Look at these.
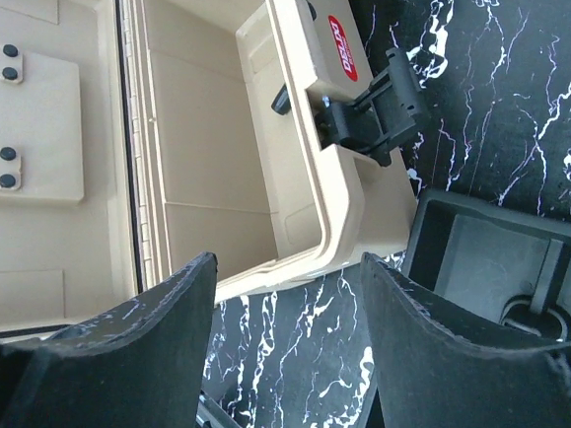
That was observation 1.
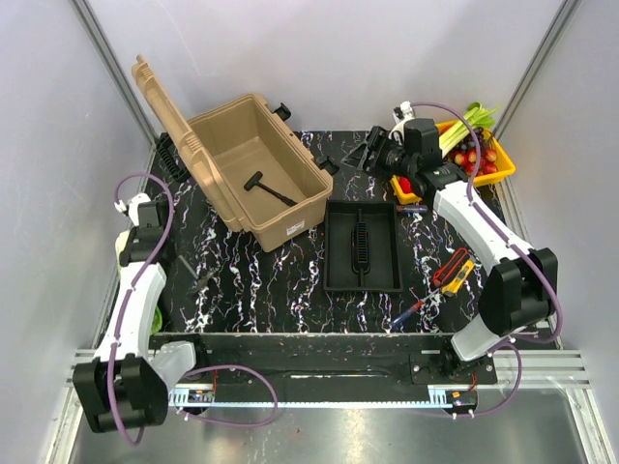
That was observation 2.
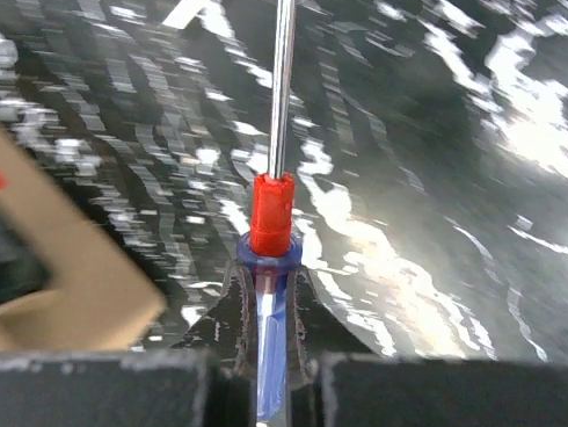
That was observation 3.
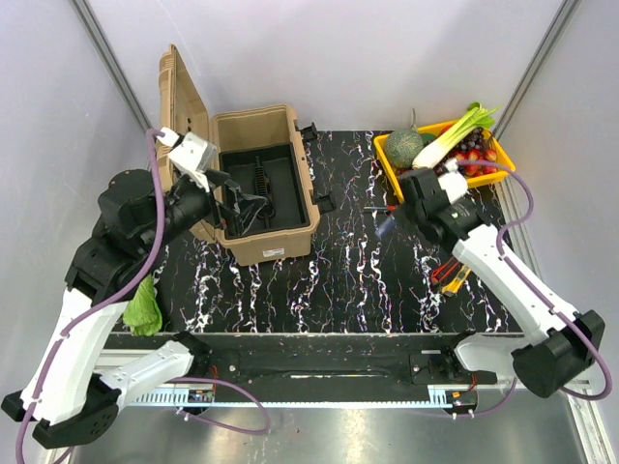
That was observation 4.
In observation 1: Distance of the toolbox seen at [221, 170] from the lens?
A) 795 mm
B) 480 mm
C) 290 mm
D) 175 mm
B
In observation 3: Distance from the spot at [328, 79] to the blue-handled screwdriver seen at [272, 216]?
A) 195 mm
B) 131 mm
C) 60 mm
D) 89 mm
A
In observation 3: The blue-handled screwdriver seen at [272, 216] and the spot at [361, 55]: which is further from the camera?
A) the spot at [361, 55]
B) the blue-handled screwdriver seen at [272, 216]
A
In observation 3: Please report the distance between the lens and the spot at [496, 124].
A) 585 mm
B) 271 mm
B
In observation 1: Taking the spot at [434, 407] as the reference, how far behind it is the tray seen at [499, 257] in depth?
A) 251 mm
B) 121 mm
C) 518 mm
A
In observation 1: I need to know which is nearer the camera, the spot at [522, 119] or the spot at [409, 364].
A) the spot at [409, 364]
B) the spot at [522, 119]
A
